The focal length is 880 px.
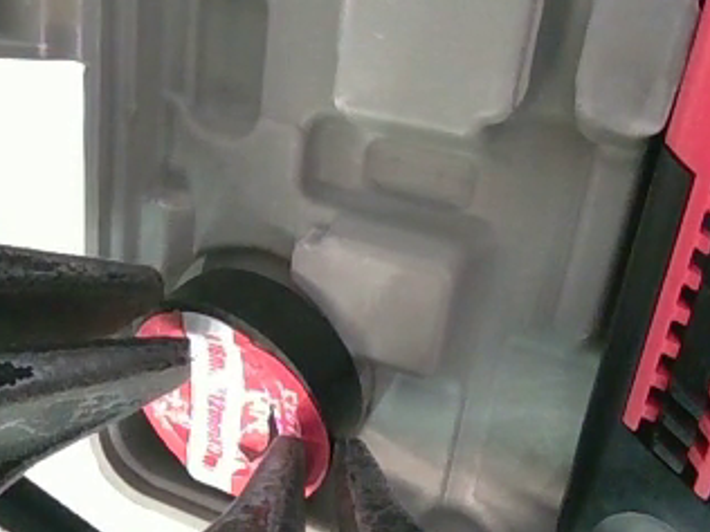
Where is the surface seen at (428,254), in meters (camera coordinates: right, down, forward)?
(0.012, -0.002, 0.142)

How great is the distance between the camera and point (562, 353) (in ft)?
0.472

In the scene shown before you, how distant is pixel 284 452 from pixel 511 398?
0.043m

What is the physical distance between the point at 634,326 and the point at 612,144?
0.085ft

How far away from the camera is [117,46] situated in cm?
14.7

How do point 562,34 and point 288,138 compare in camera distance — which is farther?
point 288,138

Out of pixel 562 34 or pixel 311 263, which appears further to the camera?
pixel 311 263

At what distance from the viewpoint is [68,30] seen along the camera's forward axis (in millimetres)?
145

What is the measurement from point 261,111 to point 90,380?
5.7cm

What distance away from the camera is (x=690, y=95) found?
0.380 ft

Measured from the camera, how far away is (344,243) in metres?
0.146

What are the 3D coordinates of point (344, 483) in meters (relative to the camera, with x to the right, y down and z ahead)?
(-0.001, 0.030, 0.121)

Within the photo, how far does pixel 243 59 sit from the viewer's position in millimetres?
151

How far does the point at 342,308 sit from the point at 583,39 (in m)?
0.056

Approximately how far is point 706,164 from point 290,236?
0.228ft

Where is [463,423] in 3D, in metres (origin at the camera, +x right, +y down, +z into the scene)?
(0.019, 0.028, 0.155)

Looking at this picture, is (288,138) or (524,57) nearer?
(524,57)

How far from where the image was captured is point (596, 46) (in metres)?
0.122

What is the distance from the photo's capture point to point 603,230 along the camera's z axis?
13.4cm

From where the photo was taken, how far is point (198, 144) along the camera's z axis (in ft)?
0.519

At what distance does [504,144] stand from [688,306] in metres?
0.036
